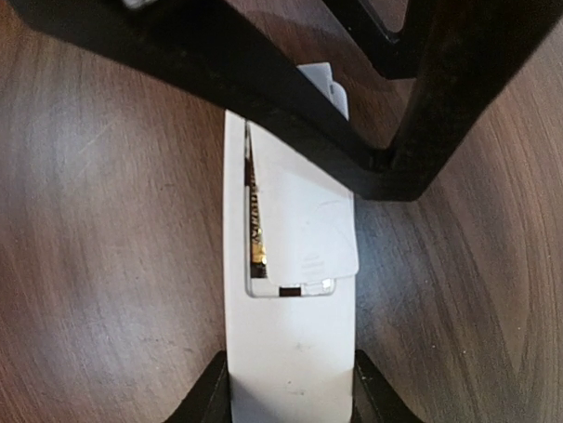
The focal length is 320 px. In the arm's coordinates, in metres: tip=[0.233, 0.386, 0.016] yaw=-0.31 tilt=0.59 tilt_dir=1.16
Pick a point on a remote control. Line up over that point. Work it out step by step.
Remote control: pixel (291, 349)
Spot straight below the gripper: (291, 366)
Gap right in the picture ≈ 0.000 m
Gap up in the picture ≈ 0.011 m
Picture right, in the arm's axes = (cos(yaw), sin(yaw)) = (cos(-0.31), sin(-0.31)) = (0.952, -0.305)
Picture up, in the arm's axes = (-sin(yaw), cos(yaw)) = (0.305, 0.952)
Move = gap right · picture right + gap up · picture up = 0.000 · (0.952, -0.305) + 0.011 · (0.305, 0.952) = (0.003, 0.010) m
New position = tip + move = (0.233, 0.386) + (0.003, 0.010) = (0.236, 0.396) m
Distance to move = √(0.003² + 0.010²) = 0.010 m
Lined up before the move (within 0.02 m)? 0.010 < 0.02, so yes
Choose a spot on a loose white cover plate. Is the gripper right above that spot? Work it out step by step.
Loose white cover plate: pixel (305, 218)
Spot straight below the gripper: (291, 366)
Gap right in the picture ≈ 0.003 m
Gap up in the picture ≈ 0.046 m
Picture right, in the arm's axes = (cos(yaw), sin(yaw)) = (cos(-0.31), sin(-0.31)) = (0.952, -0.305)
Picture up, in the arm's axes = (-sin(yaw), cos(yaw)) = (0.305, 0.952)
Move = gap right · picture right + gap up · picture up = 0.003 · (0.952, -0.305) + 0.046 · (0.305, 0.952) = (0.017, 0.043) m
New position = tip + move = (0.233, 0.386) + (0.017, 0.043) = (0.250, 0.429) m
Distance to move = √(0.017² + 0.043²) = 0.046 m
Lined up (within 0.02 m)? 0.046 ≥ 0.02, so no
